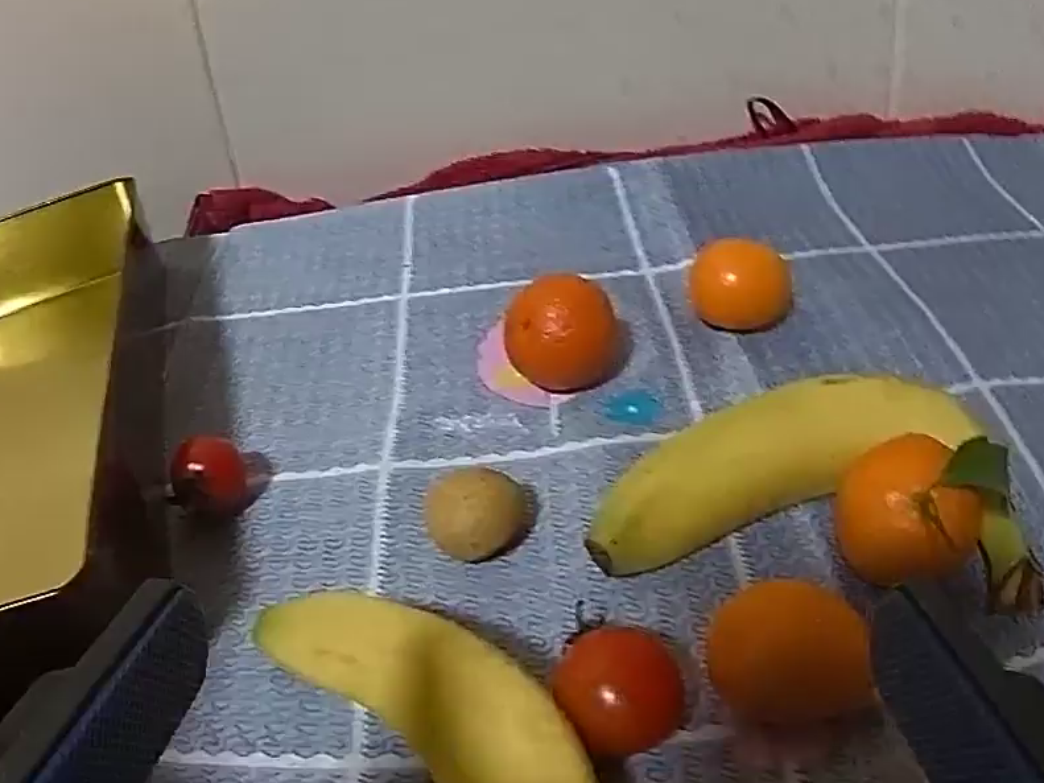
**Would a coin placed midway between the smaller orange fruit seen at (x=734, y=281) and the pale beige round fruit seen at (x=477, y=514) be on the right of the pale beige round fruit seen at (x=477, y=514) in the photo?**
Yes.

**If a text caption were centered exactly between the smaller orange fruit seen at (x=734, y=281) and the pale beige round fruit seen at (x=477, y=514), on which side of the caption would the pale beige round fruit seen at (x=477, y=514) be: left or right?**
Left.

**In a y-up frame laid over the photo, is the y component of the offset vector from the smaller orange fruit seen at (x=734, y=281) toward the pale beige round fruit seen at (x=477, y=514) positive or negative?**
Negative.

